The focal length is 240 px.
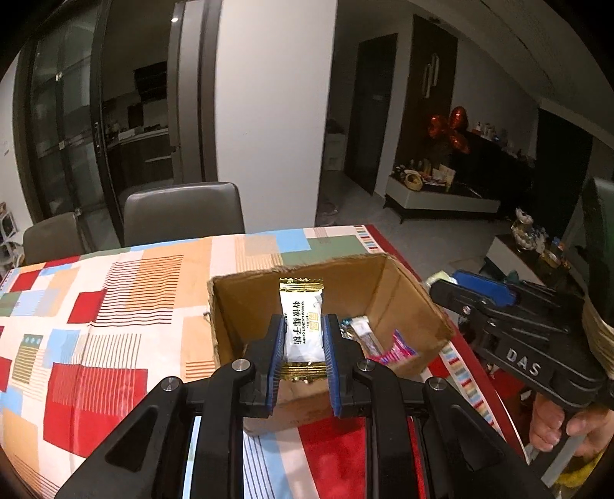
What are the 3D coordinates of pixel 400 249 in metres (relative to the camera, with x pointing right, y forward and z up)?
(0.817, 1.880, 0.096)

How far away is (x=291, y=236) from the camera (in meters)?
0.596

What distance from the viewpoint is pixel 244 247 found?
0.547 metres

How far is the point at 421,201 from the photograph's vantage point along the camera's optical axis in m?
2.111

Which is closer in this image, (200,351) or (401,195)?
(200,351)

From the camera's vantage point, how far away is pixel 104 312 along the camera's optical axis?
34.3 cm

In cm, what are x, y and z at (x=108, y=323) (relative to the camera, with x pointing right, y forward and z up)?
(-37.8, 32.5, -12.1)

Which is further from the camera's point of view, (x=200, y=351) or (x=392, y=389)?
(x=200, y=351)

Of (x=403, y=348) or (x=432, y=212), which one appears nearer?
(x=403, y=348)

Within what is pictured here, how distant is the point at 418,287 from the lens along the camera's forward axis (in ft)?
0.848

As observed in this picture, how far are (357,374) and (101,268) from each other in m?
0.644

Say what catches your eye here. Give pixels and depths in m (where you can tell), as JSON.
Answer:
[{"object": "pink wrapper", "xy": [395, 351]}, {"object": "open cardboard box", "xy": [406, 303], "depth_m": 0.282}, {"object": "cloth", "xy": [114, 307], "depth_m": 0.358}]

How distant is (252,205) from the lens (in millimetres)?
1361

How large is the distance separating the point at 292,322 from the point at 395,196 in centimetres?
243.1

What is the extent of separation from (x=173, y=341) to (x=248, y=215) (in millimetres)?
1148

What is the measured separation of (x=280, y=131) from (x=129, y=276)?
1.038m

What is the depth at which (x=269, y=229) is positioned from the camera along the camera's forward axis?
4.928 feet

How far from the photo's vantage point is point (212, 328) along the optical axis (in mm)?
191
